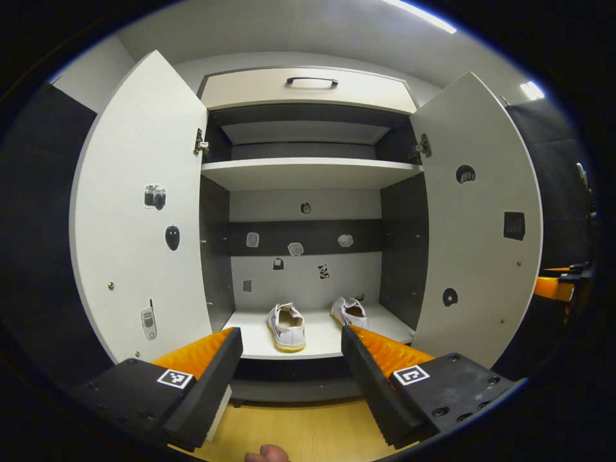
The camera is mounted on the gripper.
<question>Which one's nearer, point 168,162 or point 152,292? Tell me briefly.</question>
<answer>Closer: point 152,292</answer>
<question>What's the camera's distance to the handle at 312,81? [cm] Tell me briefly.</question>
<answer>Maybe 34.7 cm.</answer>
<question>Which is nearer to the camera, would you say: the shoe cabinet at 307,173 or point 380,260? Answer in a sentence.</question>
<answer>The shoe cabinet at 307,173 is closest.</answer>
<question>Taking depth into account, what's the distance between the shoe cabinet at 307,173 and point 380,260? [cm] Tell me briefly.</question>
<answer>41.6 cm</answer>
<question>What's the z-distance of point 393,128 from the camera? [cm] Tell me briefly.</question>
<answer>46.9 cm from the camera.</answer>
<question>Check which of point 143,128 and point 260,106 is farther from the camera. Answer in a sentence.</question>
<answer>Point 260,106 is the more distant one.</answer>
